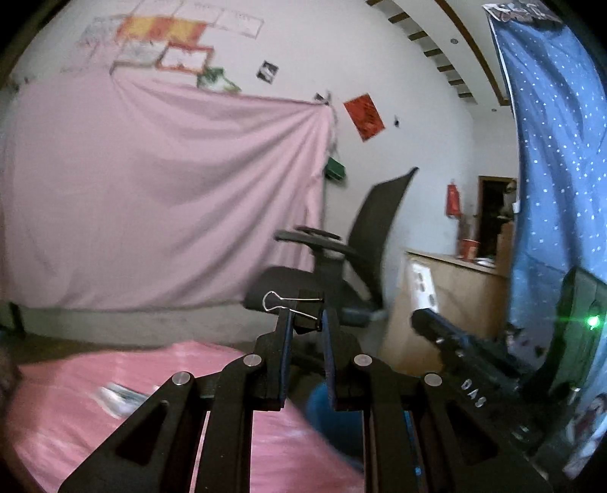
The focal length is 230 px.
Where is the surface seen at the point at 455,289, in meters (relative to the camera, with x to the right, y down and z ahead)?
(0.456, 0.104, 0.595)

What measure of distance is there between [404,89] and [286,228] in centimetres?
181.6

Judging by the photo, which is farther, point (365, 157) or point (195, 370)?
point (365, 157)

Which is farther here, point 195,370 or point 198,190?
point 198,190

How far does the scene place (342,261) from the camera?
0.59m

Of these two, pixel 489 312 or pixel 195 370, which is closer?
pixel 195 370

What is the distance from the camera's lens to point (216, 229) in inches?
40.29

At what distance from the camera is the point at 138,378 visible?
0.23 meters

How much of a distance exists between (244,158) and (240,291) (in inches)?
25.89

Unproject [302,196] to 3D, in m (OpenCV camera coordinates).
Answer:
(-0.010, -0.319, 1.219)

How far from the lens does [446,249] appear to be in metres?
2.44

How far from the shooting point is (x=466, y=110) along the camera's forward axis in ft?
8.37

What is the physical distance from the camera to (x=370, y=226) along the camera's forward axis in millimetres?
792

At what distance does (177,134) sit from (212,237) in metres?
0.52

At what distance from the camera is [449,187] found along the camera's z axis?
7.415 feet

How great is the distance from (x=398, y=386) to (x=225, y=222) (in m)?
1.07

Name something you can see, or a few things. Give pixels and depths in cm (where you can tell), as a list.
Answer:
- black binder clip (303, 311): 13.1 cm
- blue bin (333, 417)
- table (114, 417)

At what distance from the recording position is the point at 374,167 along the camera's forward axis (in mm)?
1537
